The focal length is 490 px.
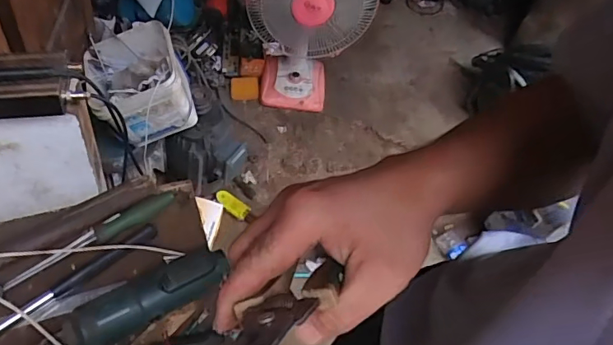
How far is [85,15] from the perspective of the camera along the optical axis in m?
1.393

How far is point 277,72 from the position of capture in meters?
1.759

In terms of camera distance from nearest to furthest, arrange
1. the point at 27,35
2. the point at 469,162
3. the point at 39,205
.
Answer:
the point at 469,162 → the point at 39,205 → the point at 27,35

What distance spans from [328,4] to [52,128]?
1.078 m

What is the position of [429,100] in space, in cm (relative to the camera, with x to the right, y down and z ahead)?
(43.1, -26.8, 186.1)

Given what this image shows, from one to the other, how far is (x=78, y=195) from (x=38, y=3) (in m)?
0.633

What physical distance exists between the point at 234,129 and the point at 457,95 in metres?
0.826

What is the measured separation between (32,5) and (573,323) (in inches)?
44.80

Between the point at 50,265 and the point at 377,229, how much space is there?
427 millimetres

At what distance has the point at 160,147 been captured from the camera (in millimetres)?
1340

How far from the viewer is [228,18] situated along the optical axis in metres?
1.882

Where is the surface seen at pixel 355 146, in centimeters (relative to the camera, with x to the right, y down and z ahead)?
(14.9, -8.9, 165.8)

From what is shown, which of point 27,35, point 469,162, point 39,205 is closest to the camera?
point 469,162

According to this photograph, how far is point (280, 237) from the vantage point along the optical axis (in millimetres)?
267

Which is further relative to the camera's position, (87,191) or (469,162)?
(87,191)

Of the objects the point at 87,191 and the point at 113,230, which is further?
the point at 87,191

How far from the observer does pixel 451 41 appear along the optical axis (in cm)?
205.4

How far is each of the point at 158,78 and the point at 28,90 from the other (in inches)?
23.82

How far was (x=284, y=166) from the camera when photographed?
160.2cm

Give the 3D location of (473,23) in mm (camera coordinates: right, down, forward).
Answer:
(668, -619, 2100)

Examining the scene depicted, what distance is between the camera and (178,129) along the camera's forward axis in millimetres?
1193

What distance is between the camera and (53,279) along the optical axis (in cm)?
53.9

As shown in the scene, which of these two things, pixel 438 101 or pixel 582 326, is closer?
pixel 582 326
